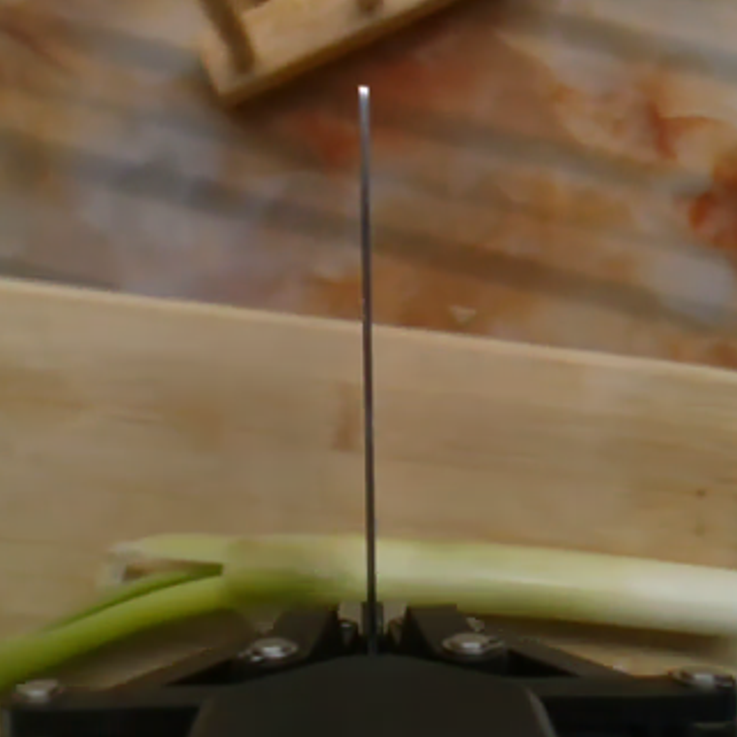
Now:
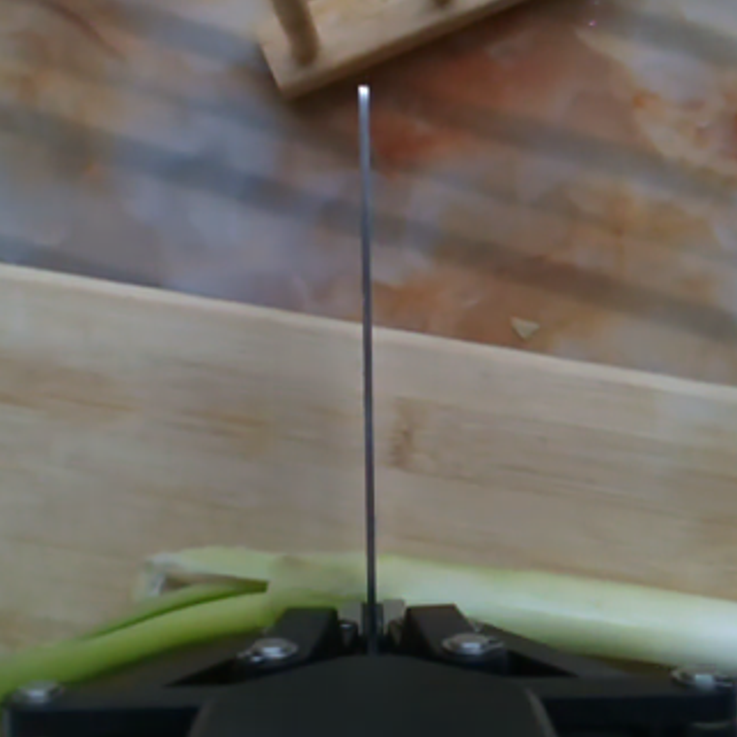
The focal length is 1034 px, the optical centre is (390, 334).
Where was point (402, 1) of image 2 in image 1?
[331, 9]
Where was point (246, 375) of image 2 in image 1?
[197, 368]
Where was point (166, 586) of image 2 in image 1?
[127, 575]
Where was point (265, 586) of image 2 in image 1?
[220, 569]
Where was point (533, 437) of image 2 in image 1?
[472, 414]
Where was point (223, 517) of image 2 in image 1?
[181, 505]
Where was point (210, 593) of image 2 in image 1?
[168, 579]
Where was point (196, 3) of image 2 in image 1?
[139, 22]
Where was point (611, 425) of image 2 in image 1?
[545, 400]
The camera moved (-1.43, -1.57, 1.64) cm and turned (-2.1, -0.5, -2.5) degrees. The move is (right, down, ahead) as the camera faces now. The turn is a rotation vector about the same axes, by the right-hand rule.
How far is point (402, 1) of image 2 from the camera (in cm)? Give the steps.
In image 1: (331, 9)
Lens distortion: small
Corrected for the turn = (331, 9) rotated by (2.1, 0.5, 2.5) degrees = (355, -35)
Parallax in x = 355 - 402 = -47 px
Pixels from centre = 355 - 390 = -35 px
Depth = (focal length * move right - pixels from centre * move ahead) / parallax = (1034 * (-1.43) - (-35) * 1.64) / (-47) = (-1478.62 - (-57.4)) / (-47) = -1421.22 / (-47) = 30.2 cm
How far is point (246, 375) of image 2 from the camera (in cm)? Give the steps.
In image 1: (197, 368)
Lens distortion: small
Corrected for the turn = (197, 368) rotated by (2.1, 0.5, 2.5) degrees = (206, 322)
Parallax in y = 322 - 375 = -53 px
Pixels from centre = 322 - 334 = -12 px
Depth = (focal length * move down - pixels from centre * move ahead) / parallax = (1034 * (-1.57) - (-12) * 1.64) / (-53) = (-1623.38 - (-19.68)) / (-53) = -1603.7 / (-53) = 30.3 cm
